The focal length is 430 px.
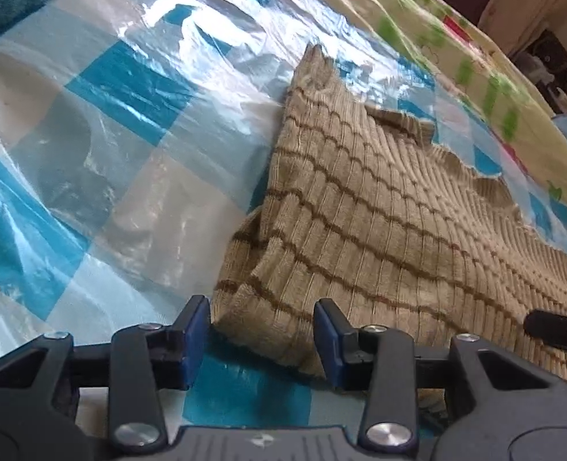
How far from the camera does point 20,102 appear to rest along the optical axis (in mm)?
166

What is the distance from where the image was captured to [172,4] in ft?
0.908

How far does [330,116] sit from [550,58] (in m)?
2.078

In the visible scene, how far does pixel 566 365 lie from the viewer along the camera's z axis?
25.2cm

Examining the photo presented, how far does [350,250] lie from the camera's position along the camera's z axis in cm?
21.4

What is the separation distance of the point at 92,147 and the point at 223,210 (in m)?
0.068

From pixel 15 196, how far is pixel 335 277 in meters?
0.144

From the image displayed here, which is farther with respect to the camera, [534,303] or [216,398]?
[534,303]

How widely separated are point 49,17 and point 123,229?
141 mm

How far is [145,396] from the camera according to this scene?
71 millimetres

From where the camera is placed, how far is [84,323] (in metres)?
0.132

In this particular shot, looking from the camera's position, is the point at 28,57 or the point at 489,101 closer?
the point at 28,57

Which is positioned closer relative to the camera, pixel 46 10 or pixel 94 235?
pixel 94 235

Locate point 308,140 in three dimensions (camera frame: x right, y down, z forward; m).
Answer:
(0.014, -0.050, 0.234)

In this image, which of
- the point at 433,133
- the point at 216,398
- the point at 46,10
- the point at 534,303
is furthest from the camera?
the point at 433,133

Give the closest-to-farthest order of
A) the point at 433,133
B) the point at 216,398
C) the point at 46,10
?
the point at 216,398, the point at 46,10, the point at 433,133

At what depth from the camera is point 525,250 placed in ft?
1.211

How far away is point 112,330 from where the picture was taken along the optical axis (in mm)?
138

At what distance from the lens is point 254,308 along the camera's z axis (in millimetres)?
170

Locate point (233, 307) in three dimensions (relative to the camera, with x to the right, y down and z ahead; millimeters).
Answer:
(-19, 30, 166)

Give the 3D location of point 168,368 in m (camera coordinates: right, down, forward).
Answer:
(-0.028, 0.034, 0.099)

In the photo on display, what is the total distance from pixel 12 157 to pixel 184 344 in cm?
11.9

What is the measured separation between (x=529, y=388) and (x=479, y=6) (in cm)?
217.7
